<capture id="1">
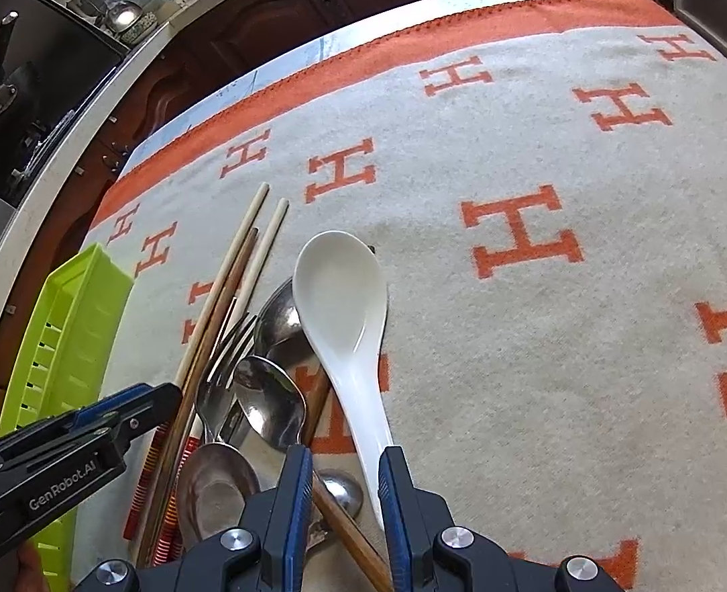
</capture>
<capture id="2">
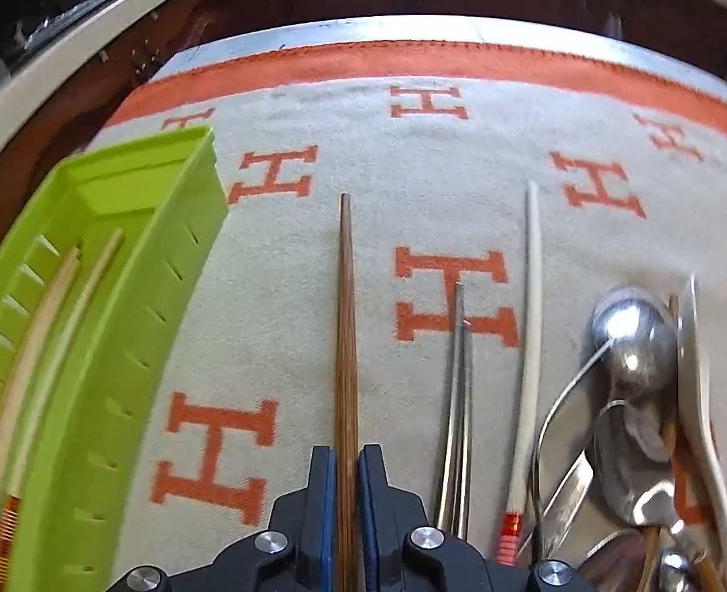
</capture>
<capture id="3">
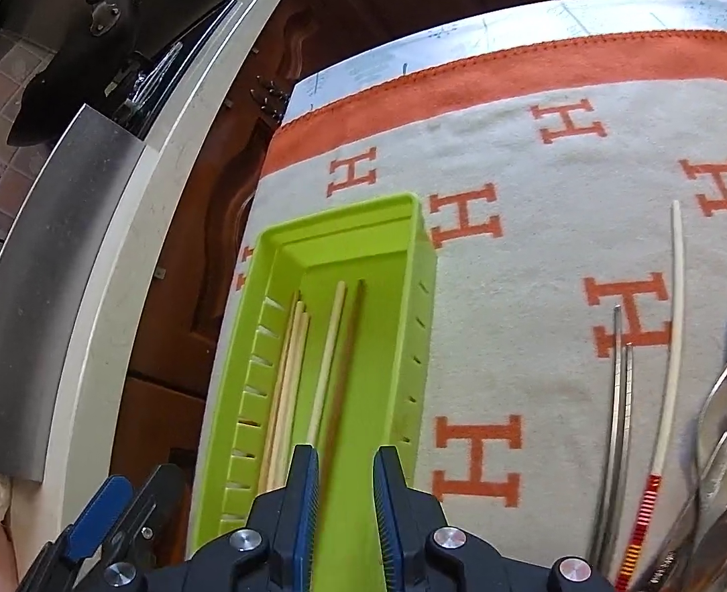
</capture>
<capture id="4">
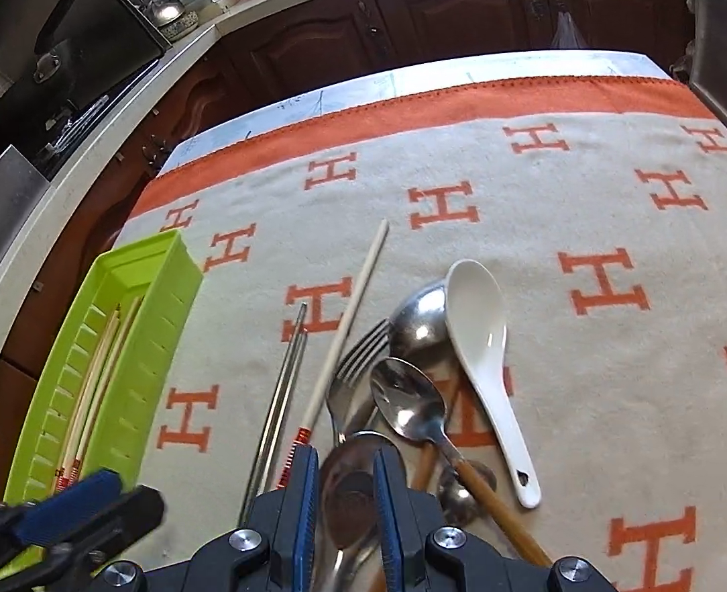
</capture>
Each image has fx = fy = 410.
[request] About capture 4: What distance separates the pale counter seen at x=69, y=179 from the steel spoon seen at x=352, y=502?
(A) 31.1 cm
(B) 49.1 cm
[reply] (B) 49.1 cm
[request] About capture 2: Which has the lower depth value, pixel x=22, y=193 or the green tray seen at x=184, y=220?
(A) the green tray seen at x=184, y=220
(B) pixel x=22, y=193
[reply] (A) the green tray seen at x=184, y=220
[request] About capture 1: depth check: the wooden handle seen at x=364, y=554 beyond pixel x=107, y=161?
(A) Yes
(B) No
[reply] (B) No
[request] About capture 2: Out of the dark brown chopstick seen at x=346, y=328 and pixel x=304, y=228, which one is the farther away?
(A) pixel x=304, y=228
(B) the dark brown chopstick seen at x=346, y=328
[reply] (A) pixel x=304, y=228
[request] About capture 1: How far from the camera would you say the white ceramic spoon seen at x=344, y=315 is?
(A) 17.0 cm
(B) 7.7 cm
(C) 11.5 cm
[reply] (A) 17.0 cm
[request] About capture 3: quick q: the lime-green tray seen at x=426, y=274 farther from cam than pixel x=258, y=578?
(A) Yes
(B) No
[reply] (A) Yes
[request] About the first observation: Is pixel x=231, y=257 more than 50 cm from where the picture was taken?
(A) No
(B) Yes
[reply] (A) No
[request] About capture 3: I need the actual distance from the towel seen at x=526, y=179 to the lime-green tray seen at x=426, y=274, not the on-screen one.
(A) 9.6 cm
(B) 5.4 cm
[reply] (A) 9.6 cm
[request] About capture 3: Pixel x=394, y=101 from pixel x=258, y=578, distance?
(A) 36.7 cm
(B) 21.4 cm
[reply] (A) 36.7 cm
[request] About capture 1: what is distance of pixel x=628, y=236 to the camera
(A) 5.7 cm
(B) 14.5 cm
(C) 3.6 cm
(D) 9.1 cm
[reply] (B) 14.5 cm
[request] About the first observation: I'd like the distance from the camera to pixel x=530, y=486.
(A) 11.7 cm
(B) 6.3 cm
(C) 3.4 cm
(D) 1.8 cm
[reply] (A) 11.7 cm
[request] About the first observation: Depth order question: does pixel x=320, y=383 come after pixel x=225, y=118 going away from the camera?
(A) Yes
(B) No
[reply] (B) No
